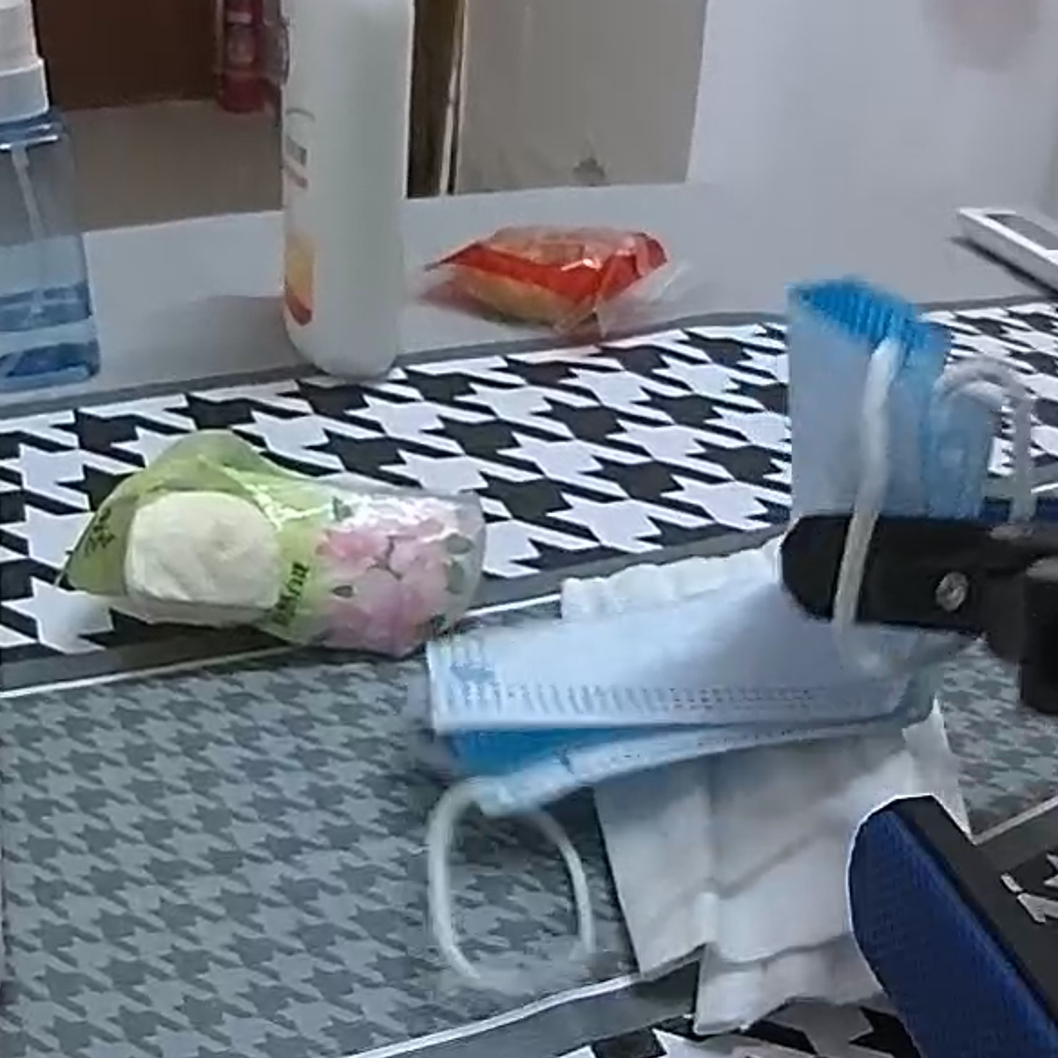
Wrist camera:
Question: If I nudge the blue mask at (875, 383) closer to the spray bottle at (28, 238), which way does it travel in the photo, left or right?
Answer: left

Question: To push the snack packet at (290, 546) closer to the blue mask at (875, 383), which way in the camera image should the gripper shove it, left or right?
Answer: right

Question: If someone viewed this photo upside down, would the snack packet at (290, 546) look higher than the blue mask at (875, 383) to them?
Answer: yes

Question: With y growing downward, would a filter keeping objects whose y is smaller than the y of the blue mask at (875, 383) keep the snack packet at (290, 546)?
Answer: no

Question: If the spray bottle at (28, 238) is ranked as more distant from the camera than the blue mask at (875, 383), is that ranking wrong or correct?
Answer: correct

Question: If I tell someone to run a cable straight from the camera to one object, which needs less cable, the blue mask at (875, 383) or the spray bottle at (28, 238)?
Answer: the blue mask

